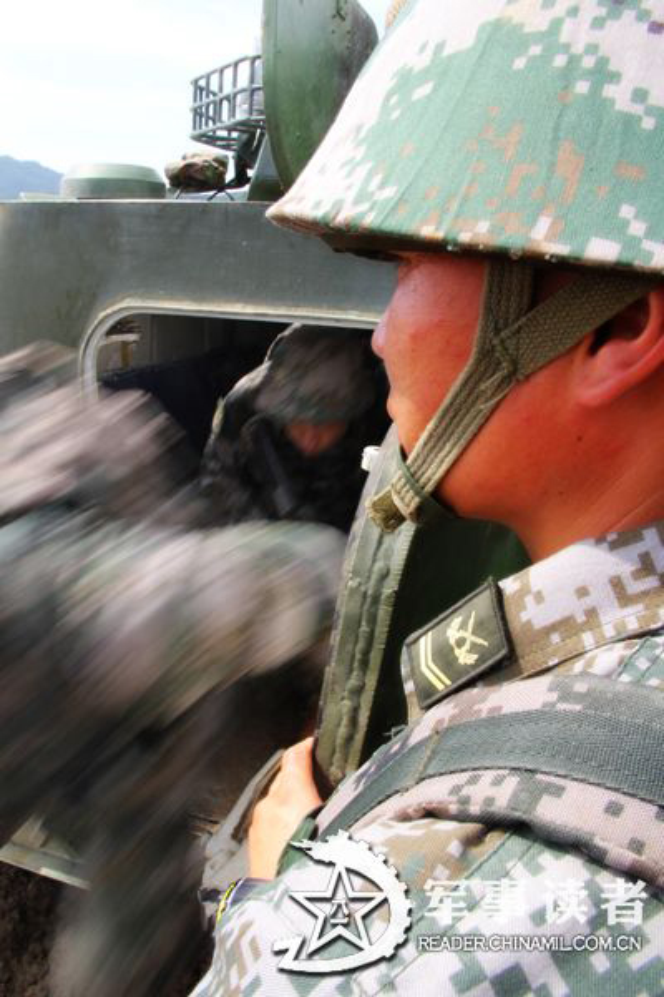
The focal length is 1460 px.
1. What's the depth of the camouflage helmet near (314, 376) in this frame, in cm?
Estimated at 315.1 centimetres.
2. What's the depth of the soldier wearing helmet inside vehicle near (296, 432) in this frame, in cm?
Estimated at 318.3 centimetres.
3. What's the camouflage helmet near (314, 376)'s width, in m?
About 0.249 metres, judging by the image.
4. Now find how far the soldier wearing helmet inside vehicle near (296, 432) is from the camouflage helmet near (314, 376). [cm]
Straight line: 13.1 centimetres.
